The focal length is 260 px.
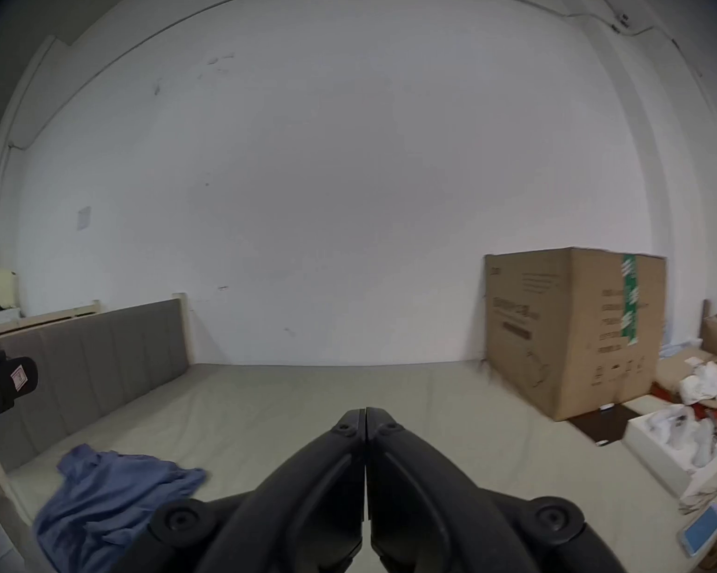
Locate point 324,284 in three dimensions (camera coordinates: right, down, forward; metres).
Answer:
(-0.150, -0.010, 1.172)

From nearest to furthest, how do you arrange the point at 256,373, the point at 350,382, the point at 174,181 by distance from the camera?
1. the point at 350,382
2. the point at 256,373
3. the point at 174,181

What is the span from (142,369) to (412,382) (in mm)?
1114

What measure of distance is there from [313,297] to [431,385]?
63.0 cm

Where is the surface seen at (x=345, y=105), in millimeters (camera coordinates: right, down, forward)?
(-64, -896, 1113)

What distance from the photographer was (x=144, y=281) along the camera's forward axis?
123.7 centimetres

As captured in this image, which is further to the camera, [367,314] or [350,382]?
[367,314]

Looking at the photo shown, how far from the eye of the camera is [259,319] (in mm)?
1200

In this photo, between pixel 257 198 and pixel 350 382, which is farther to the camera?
pixel 257 198

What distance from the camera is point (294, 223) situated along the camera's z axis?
1.162 metres

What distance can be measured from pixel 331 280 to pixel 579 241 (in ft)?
4.300

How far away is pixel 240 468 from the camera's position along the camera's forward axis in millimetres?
469

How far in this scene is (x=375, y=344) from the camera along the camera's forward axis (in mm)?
1174

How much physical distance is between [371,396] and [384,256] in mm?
592

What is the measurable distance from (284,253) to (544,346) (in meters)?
1.089

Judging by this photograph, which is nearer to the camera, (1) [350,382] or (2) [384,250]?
(1) [350,382]

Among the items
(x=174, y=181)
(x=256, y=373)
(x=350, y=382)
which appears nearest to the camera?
(x=350, y=382)

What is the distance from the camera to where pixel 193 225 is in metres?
1.193

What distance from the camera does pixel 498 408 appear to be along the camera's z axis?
0.687 meters

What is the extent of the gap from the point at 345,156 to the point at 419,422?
1.110 meters

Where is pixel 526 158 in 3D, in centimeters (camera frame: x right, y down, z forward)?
(83.8, -66.2, 106.4)

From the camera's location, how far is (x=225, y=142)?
3.796 feet

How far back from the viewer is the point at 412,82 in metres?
1.082
